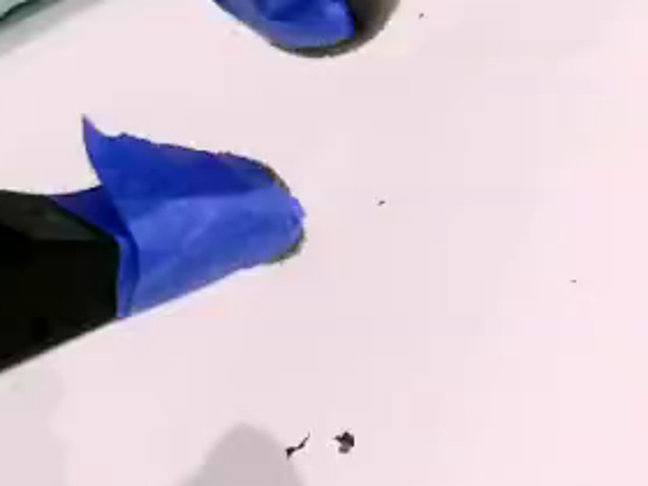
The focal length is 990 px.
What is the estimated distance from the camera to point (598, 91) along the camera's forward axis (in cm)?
23.4

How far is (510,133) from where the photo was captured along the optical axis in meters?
0.23

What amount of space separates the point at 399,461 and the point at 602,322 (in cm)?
4.9

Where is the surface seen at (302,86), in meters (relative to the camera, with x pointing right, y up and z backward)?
(-0.005, 0.043, -0.246)

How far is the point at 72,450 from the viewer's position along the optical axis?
18.1cm

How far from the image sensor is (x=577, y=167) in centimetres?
21.5

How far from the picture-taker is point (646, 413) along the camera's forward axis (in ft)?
0.56

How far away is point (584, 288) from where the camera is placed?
0.19 m

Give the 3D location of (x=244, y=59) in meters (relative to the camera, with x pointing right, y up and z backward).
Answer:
(-0.021, 0.053, -0.259)

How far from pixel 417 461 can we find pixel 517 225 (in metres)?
0.06

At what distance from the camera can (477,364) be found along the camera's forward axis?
0.18 metres

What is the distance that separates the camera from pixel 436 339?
18.5 centimetres

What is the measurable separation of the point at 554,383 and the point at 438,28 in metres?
0.12

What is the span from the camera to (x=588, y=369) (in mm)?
177

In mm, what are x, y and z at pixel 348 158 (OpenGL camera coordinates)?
(6, 21, -224)
